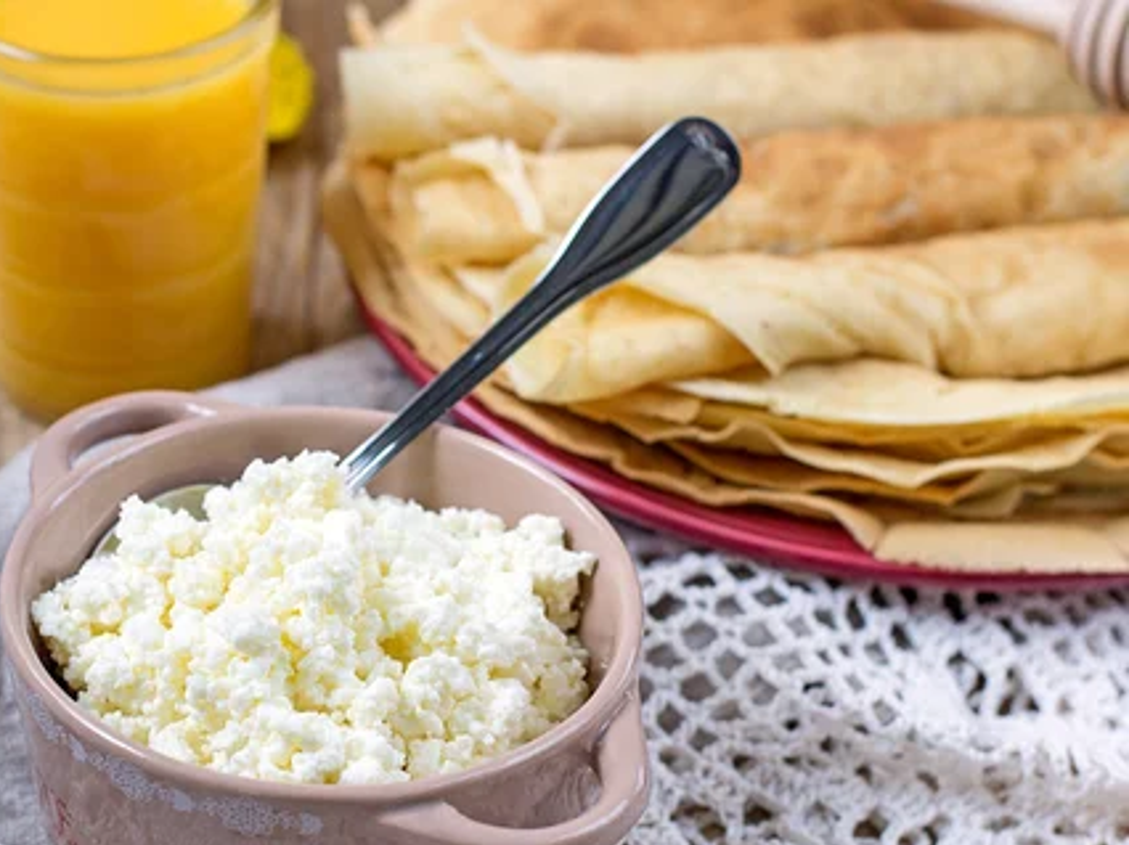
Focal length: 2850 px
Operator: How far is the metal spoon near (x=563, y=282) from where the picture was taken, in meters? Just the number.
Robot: 0.564
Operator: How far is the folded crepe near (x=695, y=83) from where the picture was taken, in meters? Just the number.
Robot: 0.693
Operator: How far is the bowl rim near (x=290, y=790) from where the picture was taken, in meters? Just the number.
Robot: 0.463
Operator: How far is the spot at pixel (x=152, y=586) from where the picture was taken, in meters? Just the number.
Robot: 0.497
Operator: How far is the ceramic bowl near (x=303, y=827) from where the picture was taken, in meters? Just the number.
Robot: 0.468
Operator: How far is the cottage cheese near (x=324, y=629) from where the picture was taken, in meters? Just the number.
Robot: 0.482
